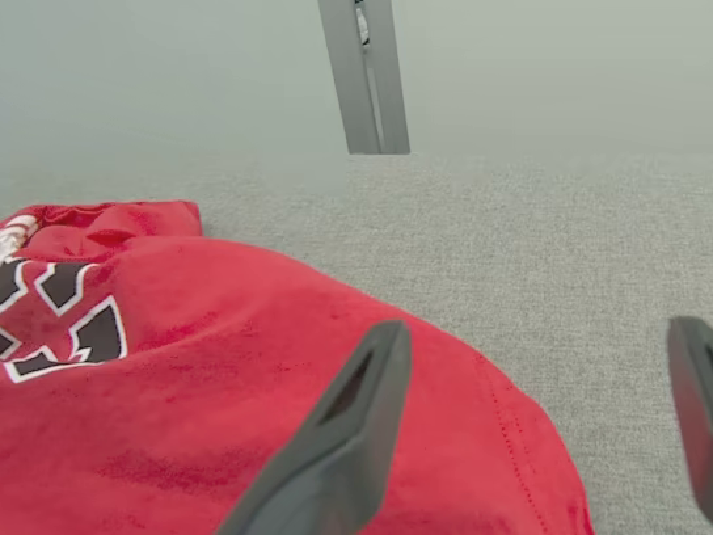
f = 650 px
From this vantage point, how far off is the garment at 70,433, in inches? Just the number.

9.6

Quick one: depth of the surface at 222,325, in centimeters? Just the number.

24.2

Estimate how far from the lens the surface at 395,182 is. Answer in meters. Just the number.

0.432

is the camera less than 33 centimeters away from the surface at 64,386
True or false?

true

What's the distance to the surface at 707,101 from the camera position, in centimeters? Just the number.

66.8

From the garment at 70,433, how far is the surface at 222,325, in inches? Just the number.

2.4

